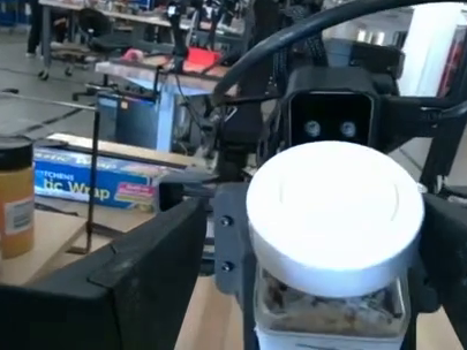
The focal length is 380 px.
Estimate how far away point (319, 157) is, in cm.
9.9
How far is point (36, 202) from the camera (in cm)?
53.2
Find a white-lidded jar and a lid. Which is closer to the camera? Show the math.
White-lidded jar: pixel (334, 204), depth: about 9.1 cm
Lid: pixel (5, 152), depth: about 32.6 cm
Depths: 9.1 < 32.6
Closer: white-lidded jar
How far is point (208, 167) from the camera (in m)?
0.705
